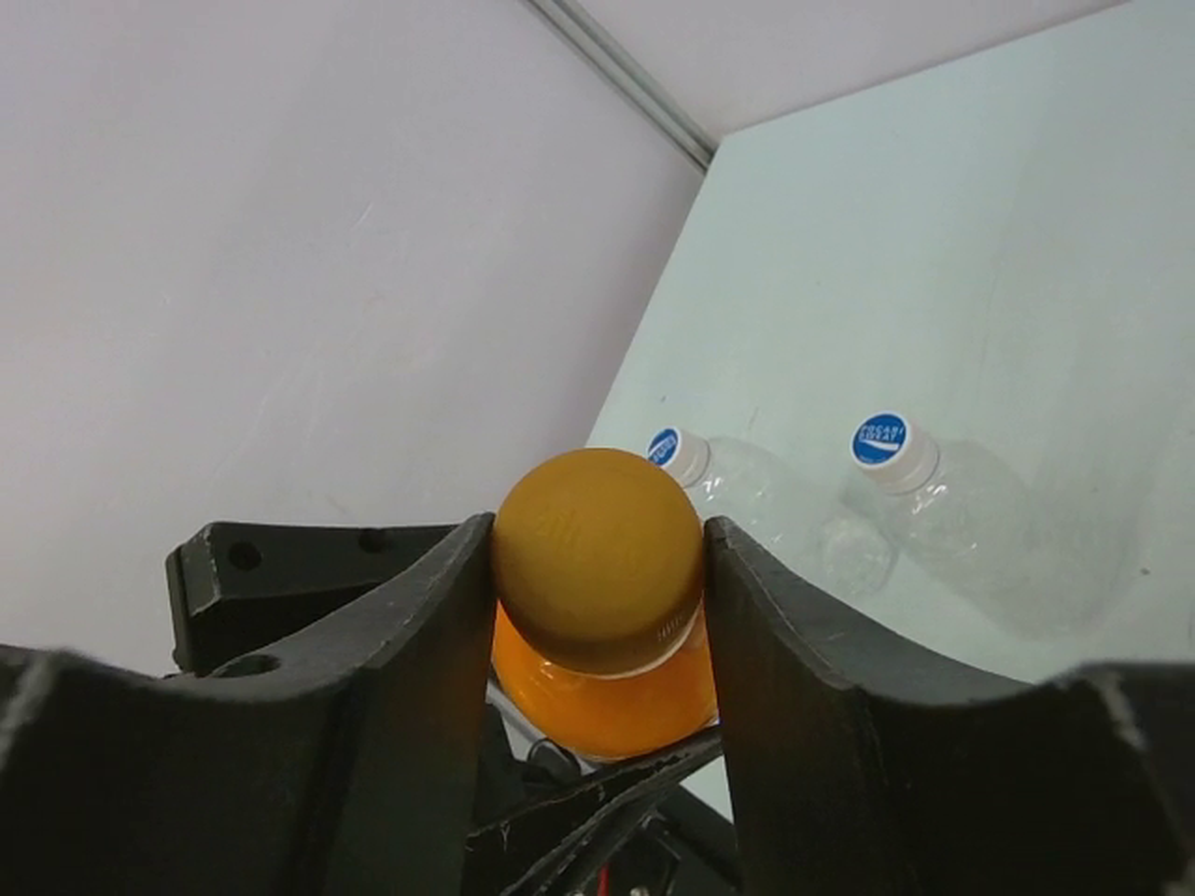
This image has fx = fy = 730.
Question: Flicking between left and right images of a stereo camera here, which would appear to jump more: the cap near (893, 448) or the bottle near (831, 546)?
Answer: the cap

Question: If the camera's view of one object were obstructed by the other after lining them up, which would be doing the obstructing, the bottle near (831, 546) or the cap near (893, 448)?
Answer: the cap

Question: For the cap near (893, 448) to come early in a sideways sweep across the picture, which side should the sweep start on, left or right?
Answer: right

